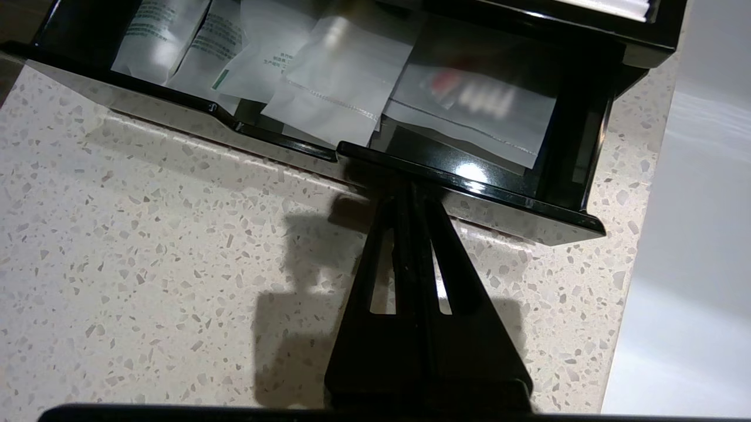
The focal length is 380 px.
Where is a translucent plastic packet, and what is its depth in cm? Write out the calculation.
Position in the image: (165, 22)
Endpoints: (130, 21), (187, 47)
Size in pixels = √((187 − 130)² + (47 − 21)²) = 63 px
Physical size ≈ 2.4 cm
Depth = focal length × physical size ÷ size in pixels = 380 × 2.4 ÷ 63 = 14.5 cm
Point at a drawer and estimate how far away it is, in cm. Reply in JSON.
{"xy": [528, 204], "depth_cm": 11.5}
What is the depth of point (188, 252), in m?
0.174
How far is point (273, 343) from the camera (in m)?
0.165
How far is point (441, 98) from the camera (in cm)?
15.0
